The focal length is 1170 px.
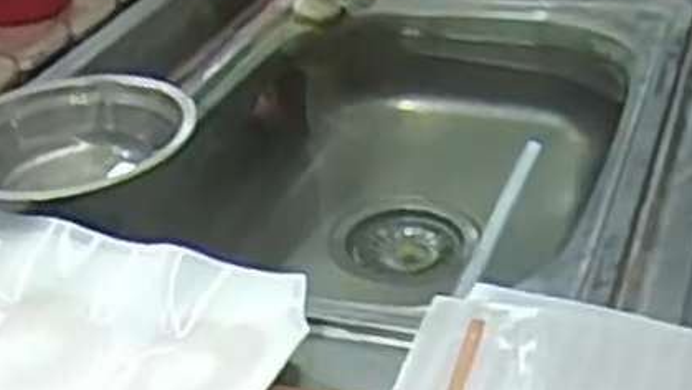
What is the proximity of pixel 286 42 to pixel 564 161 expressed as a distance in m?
0.332

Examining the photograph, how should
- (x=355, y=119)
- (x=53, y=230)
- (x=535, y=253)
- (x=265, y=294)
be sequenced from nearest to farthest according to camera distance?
(x=265, y=294) < (x=53, y=230) < (x=535, y=253) < (x=355, y=119)

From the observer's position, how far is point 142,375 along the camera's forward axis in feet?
1.895

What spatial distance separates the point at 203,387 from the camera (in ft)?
1.834

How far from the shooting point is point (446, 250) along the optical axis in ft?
2.654

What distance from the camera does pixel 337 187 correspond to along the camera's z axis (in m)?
1.013

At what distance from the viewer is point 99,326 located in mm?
608

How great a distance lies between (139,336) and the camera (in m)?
0.602

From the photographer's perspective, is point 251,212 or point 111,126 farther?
point 251,212

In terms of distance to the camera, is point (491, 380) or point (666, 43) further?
point (666, 43)

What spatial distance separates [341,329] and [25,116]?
0.346 metres

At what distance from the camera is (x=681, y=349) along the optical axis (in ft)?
1.890

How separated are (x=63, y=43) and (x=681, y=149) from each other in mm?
501

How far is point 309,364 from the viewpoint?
0.614 meters

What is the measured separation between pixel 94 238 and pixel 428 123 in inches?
13.96

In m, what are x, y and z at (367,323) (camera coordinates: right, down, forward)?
(0.011, 0.066, 0.610)

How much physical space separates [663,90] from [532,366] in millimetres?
310

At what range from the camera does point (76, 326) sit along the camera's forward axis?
610mm

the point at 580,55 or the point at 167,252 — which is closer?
the point at 167,252

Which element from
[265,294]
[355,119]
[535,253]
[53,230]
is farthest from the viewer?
[355,119]

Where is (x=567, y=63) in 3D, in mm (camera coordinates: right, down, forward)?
(184, -110, 998)

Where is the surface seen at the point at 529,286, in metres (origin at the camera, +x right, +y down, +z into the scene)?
(0.097, 0.049, 0.632)

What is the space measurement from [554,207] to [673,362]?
0.794 feet
